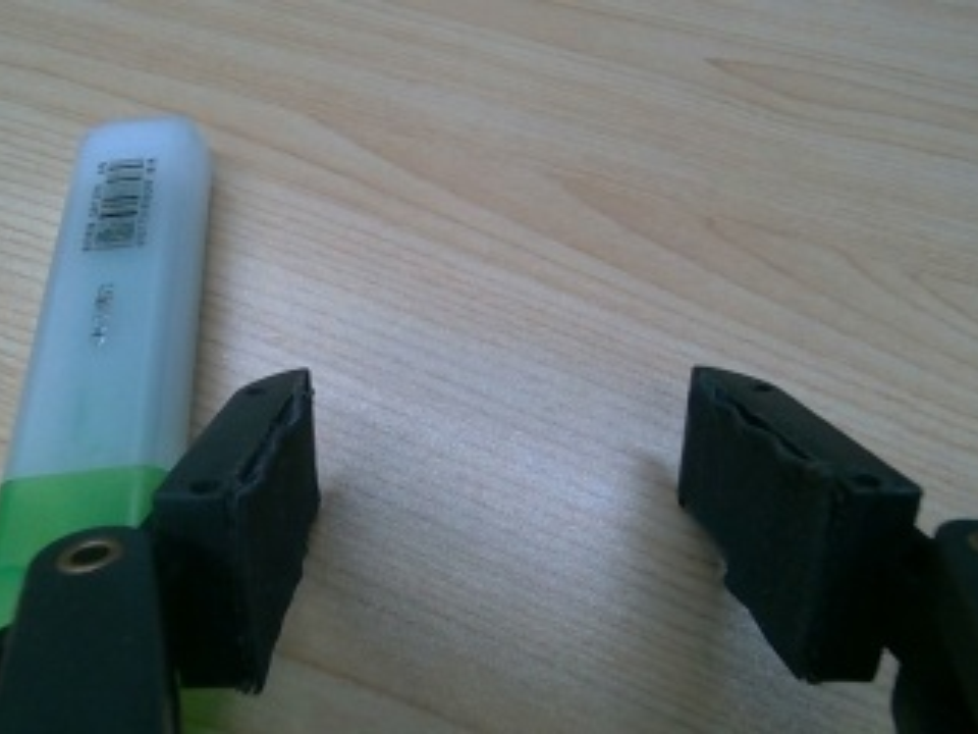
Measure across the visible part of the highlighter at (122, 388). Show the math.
Real size: about 2.4 cm
Opposite edges: (30, 367), (187, 404)
Size in the image = sqrt((187 - 30)^2 + (404 - 367)^2) = 161 px
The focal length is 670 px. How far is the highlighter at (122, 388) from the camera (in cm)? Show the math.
Depth = focal length * real size / size in the image = 670 * 2.4 / 161 = 10.0 cm
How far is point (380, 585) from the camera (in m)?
0.100
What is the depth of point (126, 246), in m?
0.113
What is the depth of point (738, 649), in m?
0.095
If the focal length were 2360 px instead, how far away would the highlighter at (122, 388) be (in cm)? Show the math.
Depth = focal length * real size / size in the image = 2360 * 2.4 / 161 = 35.2 cm
